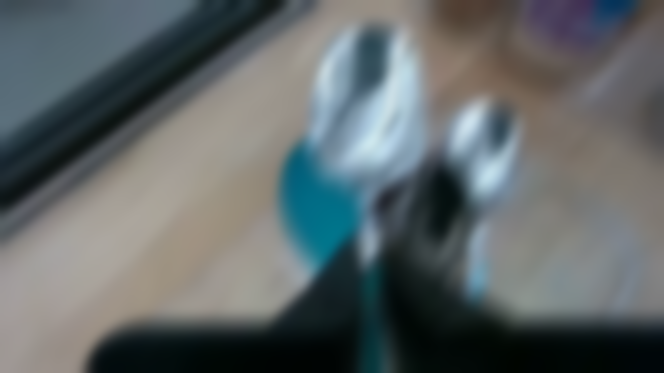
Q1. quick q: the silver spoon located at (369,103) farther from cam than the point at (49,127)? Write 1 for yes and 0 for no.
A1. 0

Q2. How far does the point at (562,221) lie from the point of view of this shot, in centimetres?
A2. about 16 cm

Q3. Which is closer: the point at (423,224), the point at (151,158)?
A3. the point at (423,224)

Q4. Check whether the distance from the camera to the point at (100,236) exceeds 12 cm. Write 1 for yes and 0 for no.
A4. 1

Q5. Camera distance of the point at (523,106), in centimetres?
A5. about 19 cm

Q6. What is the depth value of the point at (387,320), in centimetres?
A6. about 9 cm

